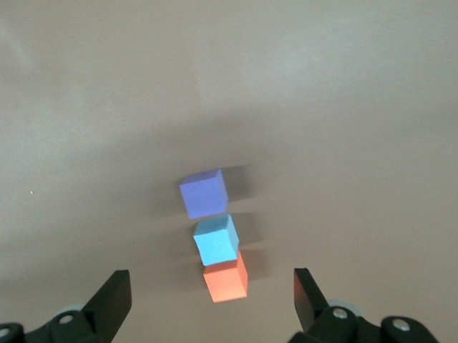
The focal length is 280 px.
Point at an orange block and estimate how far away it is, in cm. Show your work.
Position in the image: (226, 278)
Edge pixels: (208, 286), (246, 272)
Apparent size = sqrt((246 - 208)^2 + (286 - 272)^2) = 40 px
Actual size: about 7.5 cm
Depth = focal length * actual size / apparent size = 280 * 7.5 / 40 = 52.5 cm
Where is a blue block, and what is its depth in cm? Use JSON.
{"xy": [215, 235], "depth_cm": 45.8}
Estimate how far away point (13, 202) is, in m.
0.544
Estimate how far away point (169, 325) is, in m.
0.598
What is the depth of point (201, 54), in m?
0.438
